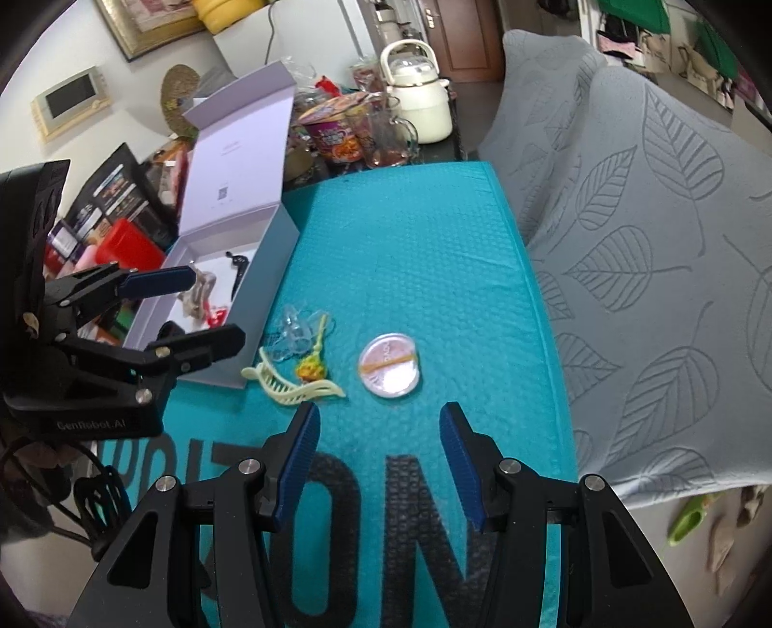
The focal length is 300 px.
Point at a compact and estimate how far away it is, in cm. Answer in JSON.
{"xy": [390, 365], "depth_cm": 24.2}
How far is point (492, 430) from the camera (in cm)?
20.2
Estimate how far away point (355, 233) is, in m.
0.349
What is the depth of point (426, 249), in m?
0.306
